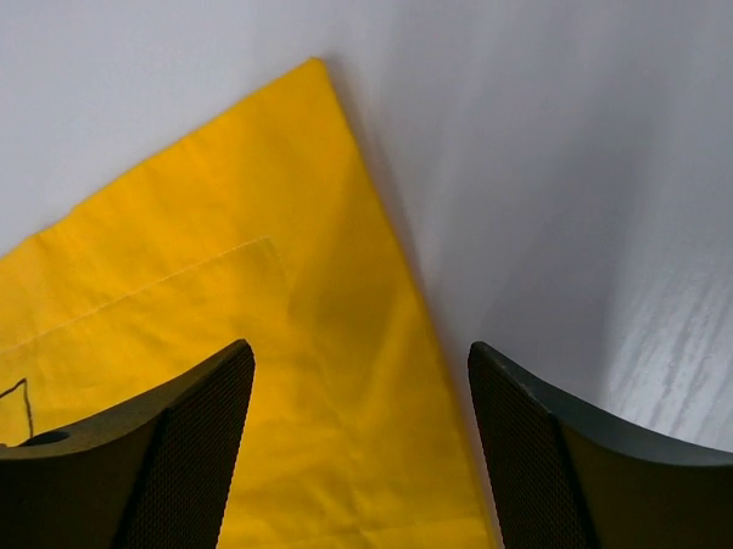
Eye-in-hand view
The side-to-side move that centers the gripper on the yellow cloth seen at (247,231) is 4.0 cm left.
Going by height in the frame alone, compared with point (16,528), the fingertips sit higher.
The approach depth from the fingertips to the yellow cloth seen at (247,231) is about 4.2 cm.
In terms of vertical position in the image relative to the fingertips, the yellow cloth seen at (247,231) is further up.
